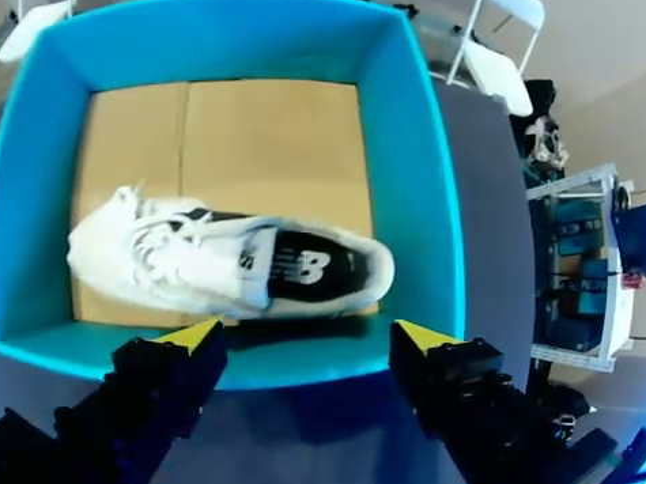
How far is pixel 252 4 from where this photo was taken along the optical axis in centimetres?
18.0

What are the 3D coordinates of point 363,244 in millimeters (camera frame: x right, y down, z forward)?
(29, 2, 203)

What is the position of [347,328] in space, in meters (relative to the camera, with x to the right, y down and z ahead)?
(0.023, 0.080, 0.255)

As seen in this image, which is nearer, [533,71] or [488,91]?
[488,91]

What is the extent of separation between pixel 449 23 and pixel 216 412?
227.7 centimetres

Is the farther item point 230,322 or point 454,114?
point 454,114

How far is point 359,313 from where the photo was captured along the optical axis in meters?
0.312

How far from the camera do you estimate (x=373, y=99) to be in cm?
28.8

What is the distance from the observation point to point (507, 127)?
41.6 cm

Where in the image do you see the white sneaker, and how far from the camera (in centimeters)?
(222, 265), 18.0 centimeters

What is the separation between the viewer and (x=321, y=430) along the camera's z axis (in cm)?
29.2

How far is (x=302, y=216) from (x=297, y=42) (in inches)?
7.36

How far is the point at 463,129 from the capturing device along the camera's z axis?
381 millimetres

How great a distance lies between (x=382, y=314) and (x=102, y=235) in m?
0.285

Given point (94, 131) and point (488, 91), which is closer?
point (94, 131)

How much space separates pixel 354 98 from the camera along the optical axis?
0.327 m

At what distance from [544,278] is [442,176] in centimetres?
127.9

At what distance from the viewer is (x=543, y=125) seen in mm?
1118
